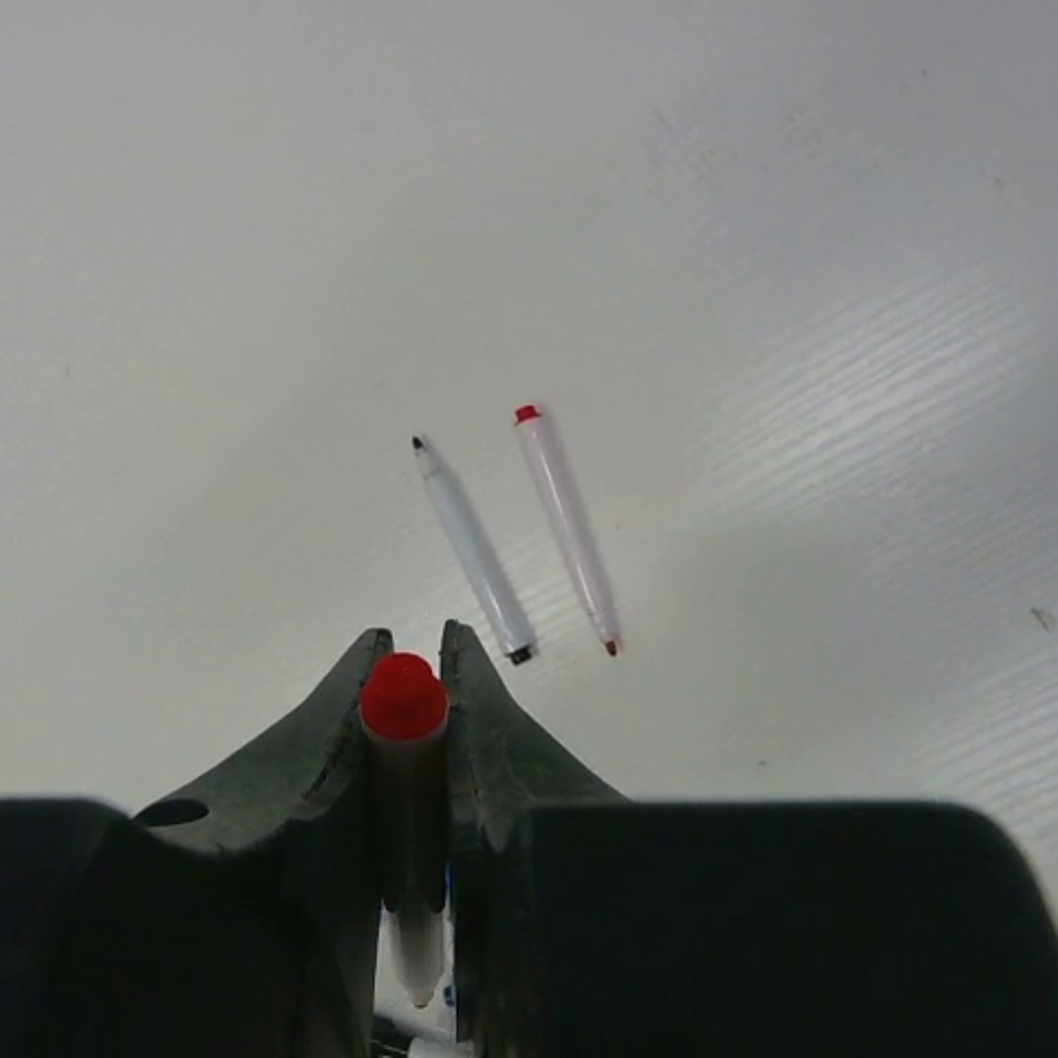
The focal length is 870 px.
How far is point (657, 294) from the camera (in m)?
0.28
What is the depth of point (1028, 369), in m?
0.25
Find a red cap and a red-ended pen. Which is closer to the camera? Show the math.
Red cap: at (404, 704), depth ≈ 10.2 cm
Red-ended pen: at (536, 430), depth ≈ 29.4 cm
Depths: 10.2 < 29.4
Answer: red cap
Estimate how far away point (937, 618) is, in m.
0.26
